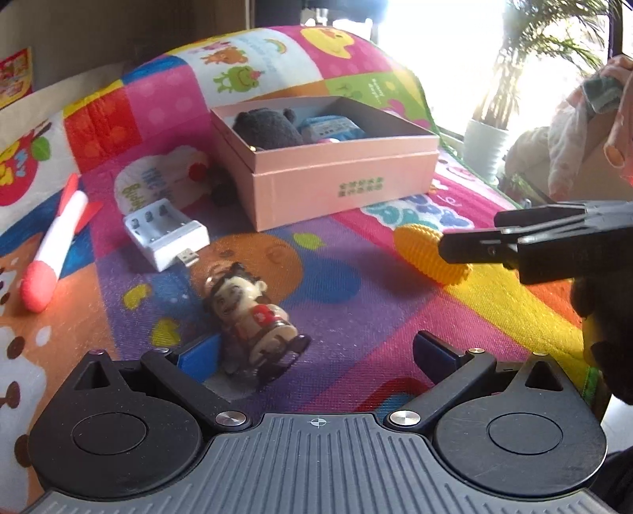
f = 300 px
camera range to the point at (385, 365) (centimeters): 15.1
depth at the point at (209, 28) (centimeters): 59.3
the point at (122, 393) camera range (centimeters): 6.0
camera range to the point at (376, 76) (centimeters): 49.0
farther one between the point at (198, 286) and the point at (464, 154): point at (464, 154)
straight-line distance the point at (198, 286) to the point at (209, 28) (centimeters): 80.8
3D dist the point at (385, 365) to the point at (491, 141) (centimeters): 173.8
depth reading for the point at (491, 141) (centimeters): 139.1
